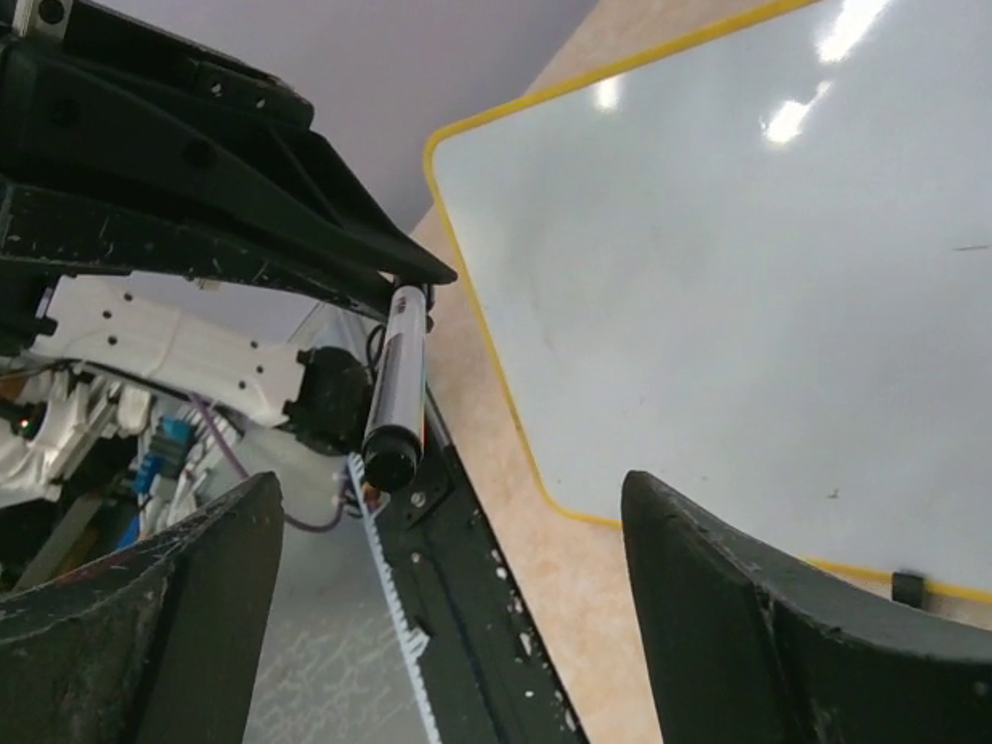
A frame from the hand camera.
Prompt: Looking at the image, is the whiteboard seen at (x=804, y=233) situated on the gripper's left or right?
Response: right

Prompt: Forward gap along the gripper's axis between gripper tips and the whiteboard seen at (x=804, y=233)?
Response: 16.1 cm

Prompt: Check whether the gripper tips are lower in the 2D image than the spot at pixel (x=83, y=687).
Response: no

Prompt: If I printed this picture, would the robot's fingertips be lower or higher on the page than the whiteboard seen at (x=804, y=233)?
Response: lower

